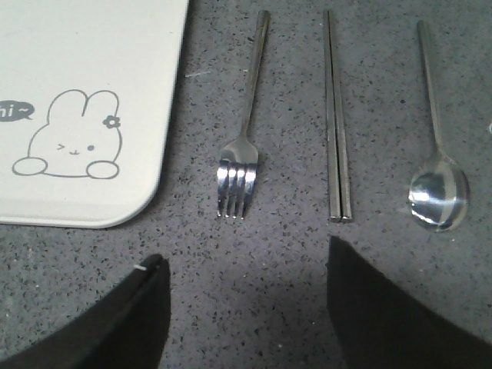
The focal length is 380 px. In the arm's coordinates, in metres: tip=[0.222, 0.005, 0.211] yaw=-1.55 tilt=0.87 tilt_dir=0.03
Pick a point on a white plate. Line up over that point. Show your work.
White plate: pixel (89, 65)
Where the gripper would land: (255, 327)
Offset right in the image ≈ -0.120 m
Offset up in the image ≈ 0.184 m
Image right, in the arm's axes = (cos(yaw), sin(yaw)) = (cos(-1.55), sin(-1.55)) = (0.021, -1.000)
Image up, in the arm's axes = (-sin(yaw), cos(yaw)) = (1.000, 0.021)
Move = offset right * image right + offset up * image up = -0.120 * (0.021, -1.000) + 0.184 * (1.000, 0.021) = (0.181, 0.124) m
New position = tip + move = (0.222, 0.005) + (0.181, 0.124) = (0.403, 0.129) m
Distance to move = sqrt(0.181^2 + 0.124^2) = 0.219 m
Lined up to begin with (within 0.02 m)? 0.219 >= 0.02, so no
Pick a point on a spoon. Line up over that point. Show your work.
Spoon: pixel (440, 188)
Where the gripper would land: (255, 327)
Offset right in the image ≈ 0.120 m
Offset up in the image ≈ 0.082 m
Image right, in the arm's axes = (cos(yaw), sin(yaw)) = (cos(-1.55), sin(-1.55)) = (0.021, -1.000)
Image up, in the arm's axes = (-sin(yaw), cos(yaw)) = (1.000, 0.021)
Move = offset right * image right + offset up * image up = 0.120 * (0.021, -1.000) + 0.082 * (1.000, 0.021) = (0.085, -0.118) m
New position = tip + move = (0.222, 0.005) + (0.085, -0.118) = (0.307, -0.113) m
Distance to move = sqrt(0.085^2 + (-0.118)^2) = 0.145 m
Lined up to begin with (within 0.02 m)? 0.145 >= 0.02, so no
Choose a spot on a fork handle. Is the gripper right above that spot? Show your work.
Fork handle: pixel (264, 15)
Where the gripper would land: (255, 327)
Offset right in the image ≈ 0.013 m
Offset up in the image ≈ 0.239 m
Image right, in the arm's axes = (cos(yaw), sin(yaw)) = (cos(-1.55), sin(-1.55)) = (0.021, -1.000)
Image up, in the arm's axes = (-sin(yaw), cos(yaw)) = (1.000, 0.021)
Move = offset right * image right + offset up * image up = 0.013 * (0.021, -1.000) + 0.239 * (1.000, 0.021) = (0.239, -0.008) m
New position = tip + move = (0.222, 0.005) + (0.239, -0.008) = (0.461, -0.003) m
Distance to move = sqrt(0.239^2 + (-0.008)^2) = 0.239 m
Lined up (within 0.02 m)? 0.239 >= 0.02, so no
